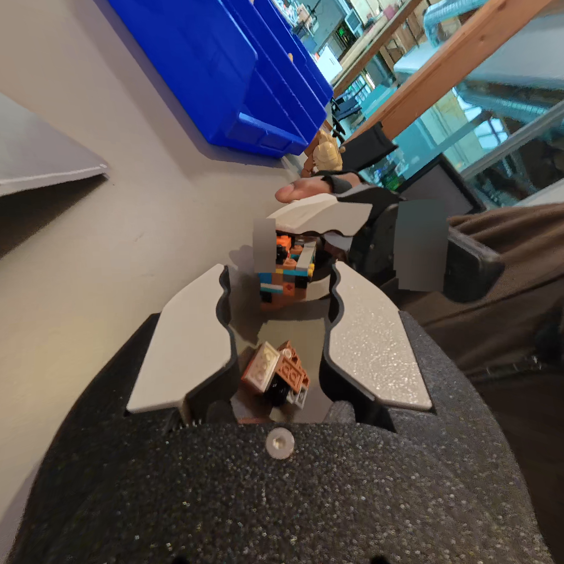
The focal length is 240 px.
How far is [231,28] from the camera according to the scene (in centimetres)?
21.6

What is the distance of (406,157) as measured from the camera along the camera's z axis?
421.5 cm

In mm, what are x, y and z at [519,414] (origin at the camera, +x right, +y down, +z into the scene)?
(194, 109, 193)

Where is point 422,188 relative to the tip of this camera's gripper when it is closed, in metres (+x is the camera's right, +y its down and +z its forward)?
(0.503, -0.325, 0.702)

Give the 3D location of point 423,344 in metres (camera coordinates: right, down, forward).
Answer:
(0.046, 0.020, 0.077)

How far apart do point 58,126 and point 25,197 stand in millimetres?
70

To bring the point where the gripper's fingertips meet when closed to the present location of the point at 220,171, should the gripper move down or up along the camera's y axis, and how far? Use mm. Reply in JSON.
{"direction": "up", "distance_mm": 118}

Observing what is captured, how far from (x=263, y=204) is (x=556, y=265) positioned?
0.308 m

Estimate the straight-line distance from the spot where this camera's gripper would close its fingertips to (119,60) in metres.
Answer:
0.291

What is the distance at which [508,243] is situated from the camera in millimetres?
287

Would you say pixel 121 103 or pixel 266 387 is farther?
pixel 121 103

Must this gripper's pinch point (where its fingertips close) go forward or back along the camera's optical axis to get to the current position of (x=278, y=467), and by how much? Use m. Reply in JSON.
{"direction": "back", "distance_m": 0.098}

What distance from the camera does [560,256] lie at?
23.2 cm

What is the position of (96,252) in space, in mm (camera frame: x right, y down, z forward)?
(-109, -17, 138)

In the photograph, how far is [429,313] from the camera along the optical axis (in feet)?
0.958

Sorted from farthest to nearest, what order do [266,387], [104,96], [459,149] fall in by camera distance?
[459,149] → [104,96] → [266,387]

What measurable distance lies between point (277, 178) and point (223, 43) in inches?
6.81

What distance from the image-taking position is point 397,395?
0.205ft

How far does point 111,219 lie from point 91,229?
0.015 meters

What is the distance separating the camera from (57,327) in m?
0.111

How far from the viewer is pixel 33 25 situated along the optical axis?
0.187 meters

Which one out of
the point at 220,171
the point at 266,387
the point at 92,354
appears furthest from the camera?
the point at 220,171

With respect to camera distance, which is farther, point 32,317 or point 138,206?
point 138,206

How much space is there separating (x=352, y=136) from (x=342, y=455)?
1.898 m

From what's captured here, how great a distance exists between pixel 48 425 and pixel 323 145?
48.1 centimetres

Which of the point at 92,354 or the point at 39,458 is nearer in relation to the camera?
the point at 39,458

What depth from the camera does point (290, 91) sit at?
0.391 m
